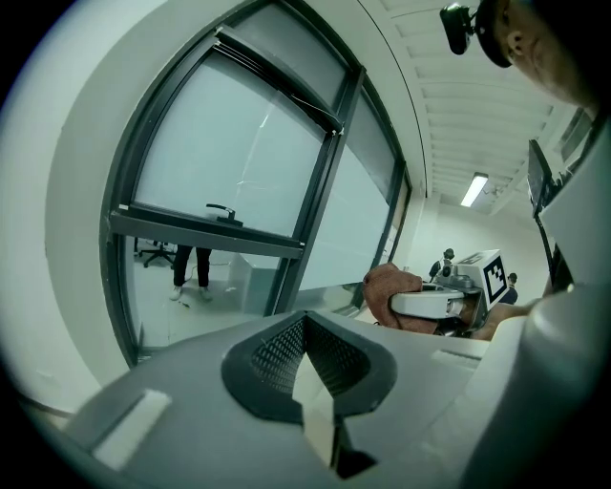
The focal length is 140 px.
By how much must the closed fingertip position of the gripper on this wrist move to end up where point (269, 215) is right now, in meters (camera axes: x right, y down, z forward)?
(-0.204, -0.193, 0.650)

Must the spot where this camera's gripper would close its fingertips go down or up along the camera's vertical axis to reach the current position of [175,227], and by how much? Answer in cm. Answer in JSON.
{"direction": "up", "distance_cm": 10.3}

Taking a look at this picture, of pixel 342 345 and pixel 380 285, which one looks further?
pixel 380 285

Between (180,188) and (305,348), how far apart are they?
67.2 centimetres

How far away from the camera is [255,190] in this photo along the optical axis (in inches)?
26.33

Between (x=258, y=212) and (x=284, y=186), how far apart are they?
8.13 inches

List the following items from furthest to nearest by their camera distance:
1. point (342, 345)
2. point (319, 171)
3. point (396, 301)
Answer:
point (319, 171) → point (396, 301) → point (342, 345)

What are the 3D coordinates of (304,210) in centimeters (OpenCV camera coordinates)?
(-1.2, -19.0, 88.4)

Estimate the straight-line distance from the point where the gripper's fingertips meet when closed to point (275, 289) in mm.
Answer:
946

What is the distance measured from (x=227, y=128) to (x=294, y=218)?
1.940 ft

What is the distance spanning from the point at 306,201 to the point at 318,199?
0.241ft

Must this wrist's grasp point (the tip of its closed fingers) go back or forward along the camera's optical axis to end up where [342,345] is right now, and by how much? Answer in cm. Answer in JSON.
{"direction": "back", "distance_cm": 4.5}

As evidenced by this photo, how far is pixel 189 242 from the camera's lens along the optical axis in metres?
0.478

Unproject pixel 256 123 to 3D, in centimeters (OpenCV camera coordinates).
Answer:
(-23.8, -56.4, 55.9)

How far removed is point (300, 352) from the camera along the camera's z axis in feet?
0.299

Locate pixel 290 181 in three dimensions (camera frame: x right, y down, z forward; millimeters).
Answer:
(-87, -339, 787)

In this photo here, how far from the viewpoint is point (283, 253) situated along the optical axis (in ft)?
2.647

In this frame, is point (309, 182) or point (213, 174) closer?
point (213, 174)

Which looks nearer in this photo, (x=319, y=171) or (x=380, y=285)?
(x=380, y=285)

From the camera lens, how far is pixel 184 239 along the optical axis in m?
0.463

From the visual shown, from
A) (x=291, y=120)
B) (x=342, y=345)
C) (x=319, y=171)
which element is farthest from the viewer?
(x=319, y=171)

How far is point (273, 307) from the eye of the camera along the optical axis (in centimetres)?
98.1

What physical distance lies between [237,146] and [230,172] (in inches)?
4.86

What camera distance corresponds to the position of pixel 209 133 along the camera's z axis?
1.473 ft

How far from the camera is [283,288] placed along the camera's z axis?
3.135 ft

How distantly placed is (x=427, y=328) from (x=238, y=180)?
2.501 ft

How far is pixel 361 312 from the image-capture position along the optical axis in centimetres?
214.9
